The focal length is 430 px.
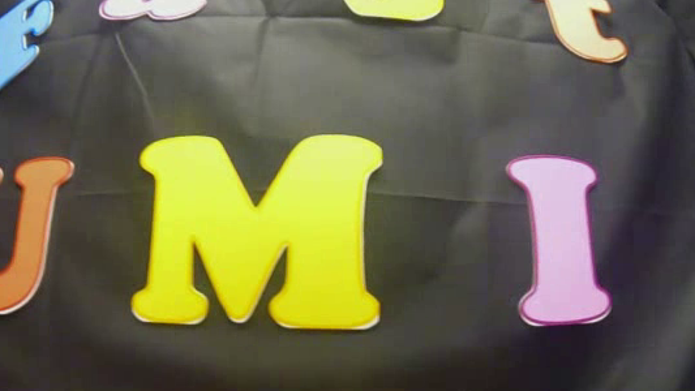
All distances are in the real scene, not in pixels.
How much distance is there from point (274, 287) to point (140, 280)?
0.617ft

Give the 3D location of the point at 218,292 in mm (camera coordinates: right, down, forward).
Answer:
(-168, 137, 511)

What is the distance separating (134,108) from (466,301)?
0.57 metres

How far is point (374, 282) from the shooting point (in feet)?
1.73

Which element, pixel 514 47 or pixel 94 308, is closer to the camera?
pixel 94 308

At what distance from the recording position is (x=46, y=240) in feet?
1.67

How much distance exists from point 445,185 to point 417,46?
28.0 centimetres

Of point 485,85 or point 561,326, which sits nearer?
point 561,326

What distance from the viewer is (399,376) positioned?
0.50 m

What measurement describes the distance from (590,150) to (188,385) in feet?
2.37

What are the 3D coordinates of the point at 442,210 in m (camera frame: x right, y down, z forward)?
(0.128, 0.020, 0.561)

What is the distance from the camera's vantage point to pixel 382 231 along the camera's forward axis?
547 millimetres

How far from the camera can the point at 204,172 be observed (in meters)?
0.55

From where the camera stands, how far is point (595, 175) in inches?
22.91

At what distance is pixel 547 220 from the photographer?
1.838 ft

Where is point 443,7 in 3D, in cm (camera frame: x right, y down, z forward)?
(17.1, -40.3, 69.2)

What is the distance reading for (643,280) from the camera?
0.54 meters

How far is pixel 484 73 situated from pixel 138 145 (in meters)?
0.54

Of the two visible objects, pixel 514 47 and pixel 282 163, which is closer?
pixel 282 163

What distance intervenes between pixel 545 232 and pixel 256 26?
1.879 feet

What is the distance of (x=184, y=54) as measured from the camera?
1.976 feet
